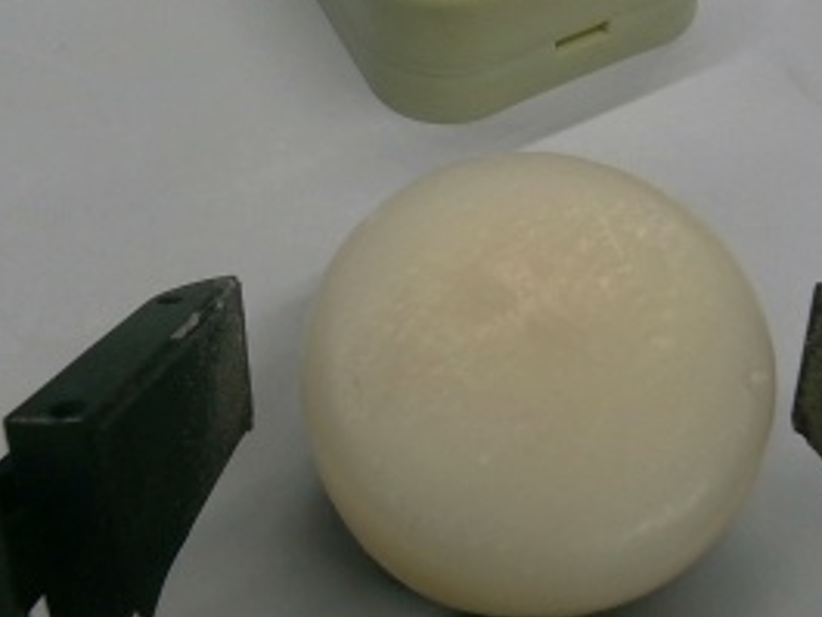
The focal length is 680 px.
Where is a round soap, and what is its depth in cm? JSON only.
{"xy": [541, 367], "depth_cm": 9.0}
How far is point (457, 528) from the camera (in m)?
0.083
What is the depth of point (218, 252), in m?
0.138
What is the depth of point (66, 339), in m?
0.130
